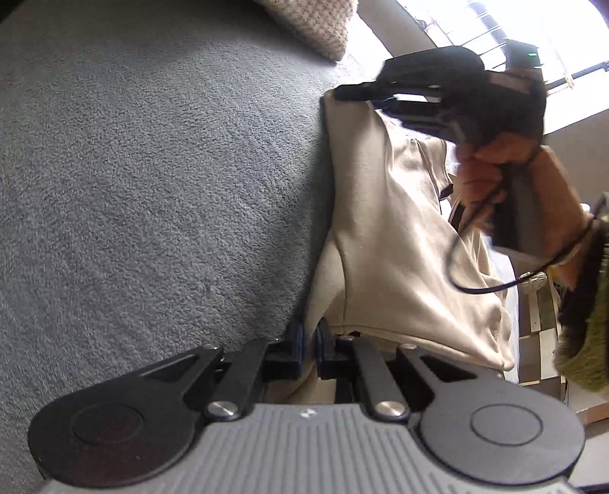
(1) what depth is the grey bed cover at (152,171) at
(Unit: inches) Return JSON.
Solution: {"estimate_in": 4.7}
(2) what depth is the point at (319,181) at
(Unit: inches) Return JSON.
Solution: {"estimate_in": 8.2}
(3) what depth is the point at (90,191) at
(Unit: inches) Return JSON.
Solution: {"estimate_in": 3.8}
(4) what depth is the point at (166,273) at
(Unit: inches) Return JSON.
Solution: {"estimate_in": 4.7}
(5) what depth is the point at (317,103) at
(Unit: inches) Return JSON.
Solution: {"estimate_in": 9.3}
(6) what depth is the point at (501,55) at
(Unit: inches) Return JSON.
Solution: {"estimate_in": 49.9}
